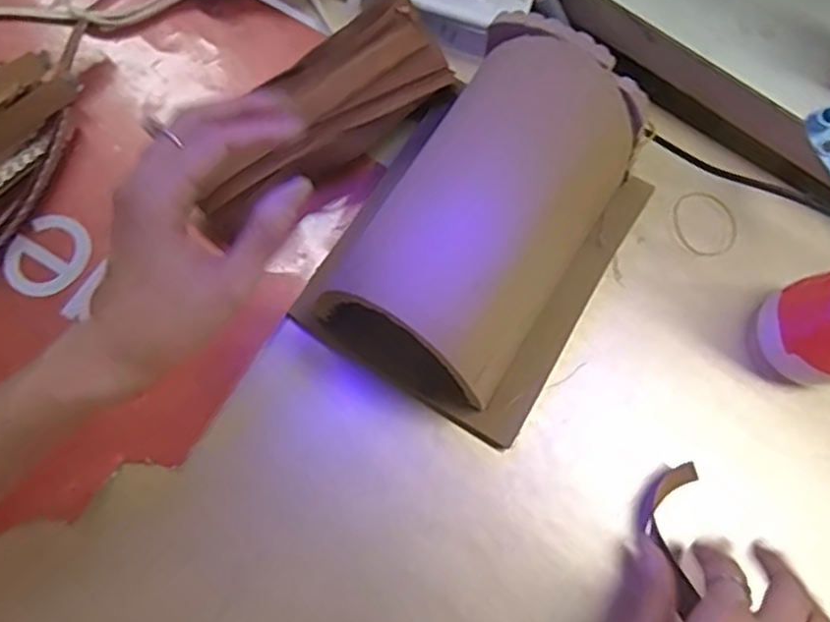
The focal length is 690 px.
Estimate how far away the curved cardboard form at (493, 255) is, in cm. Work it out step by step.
Opposite edges: (606, 49), (396, 389)
Physical span ≈ 24.0 cm
Apparent span = √((606 - 396)² + (389 - 49)²) = 400 px
Distance from the camera = focal length · physical span / apparent span = 690 · 24.0 / 400 = 41.4 cm
